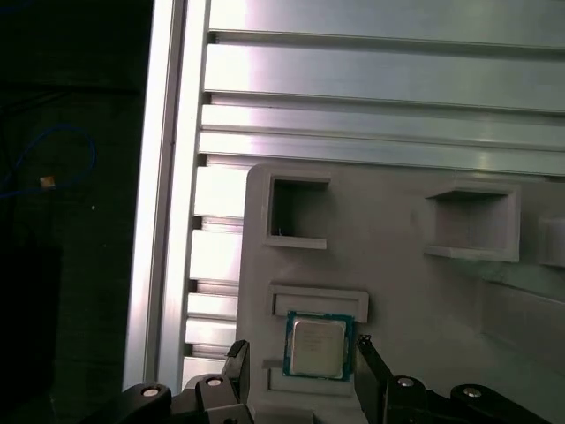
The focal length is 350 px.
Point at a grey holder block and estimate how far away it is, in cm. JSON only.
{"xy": [473, 215], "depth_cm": 20.0}
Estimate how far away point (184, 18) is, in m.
0.228
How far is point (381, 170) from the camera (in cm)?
21.2
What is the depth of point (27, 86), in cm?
110.6
